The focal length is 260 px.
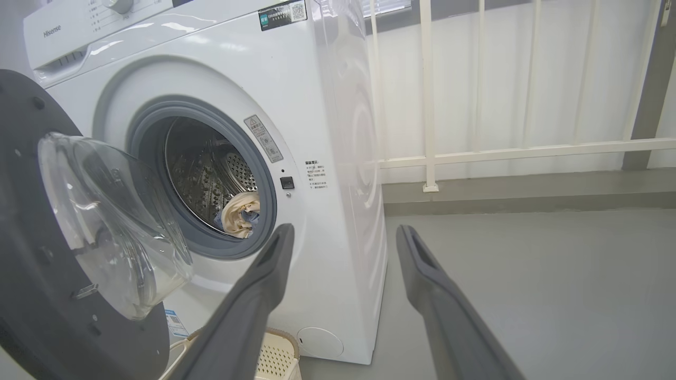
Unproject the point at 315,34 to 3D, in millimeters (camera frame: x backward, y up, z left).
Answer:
(-331, 227, 27)

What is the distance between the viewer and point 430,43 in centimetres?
112.4

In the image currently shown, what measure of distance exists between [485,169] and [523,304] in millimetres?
846

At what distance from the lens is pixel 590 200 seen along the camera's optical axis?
3.395ft

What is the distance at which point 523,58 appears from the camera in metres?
1.091

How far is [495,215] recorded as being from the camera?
1.154 m

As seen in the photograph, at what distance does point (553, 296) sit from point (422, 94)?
1009 millimetres

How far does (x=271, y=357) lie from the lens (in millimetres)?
609

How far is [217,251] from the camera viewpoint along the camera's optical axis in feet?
1.919

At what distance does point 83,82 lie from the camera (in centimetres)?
45.5

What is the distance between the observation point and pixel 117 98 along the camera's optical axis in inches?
18.48

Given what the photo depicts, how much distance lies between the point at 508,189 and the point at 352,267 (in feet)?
3.537

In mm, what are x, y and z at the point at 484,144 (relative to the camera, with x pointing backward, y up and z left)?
(-1276, 323, -734)

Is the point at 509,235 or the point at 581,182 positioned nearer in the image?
the point at 509,235

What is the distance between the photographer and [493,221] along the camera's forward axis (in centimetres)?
110.9

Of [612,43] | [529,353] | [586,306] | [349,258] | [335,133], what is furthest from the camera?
[612,43]

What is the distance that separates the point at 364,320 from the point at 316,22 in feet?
1.735

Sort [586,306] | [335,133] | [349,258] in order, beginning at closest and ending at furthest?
[335,133] < [349,258] < [586,306]

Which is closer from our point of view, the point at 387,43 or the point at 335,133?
the point at 335,133

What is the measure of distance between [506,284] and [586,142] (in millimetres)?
882

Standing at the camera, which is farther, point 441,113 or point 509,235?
point 441,113

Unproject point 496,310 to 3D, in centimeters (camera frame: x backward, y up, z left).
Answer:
(-69.7, -27.7, -43.8)

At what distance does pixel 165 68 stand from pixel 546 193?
1.392m
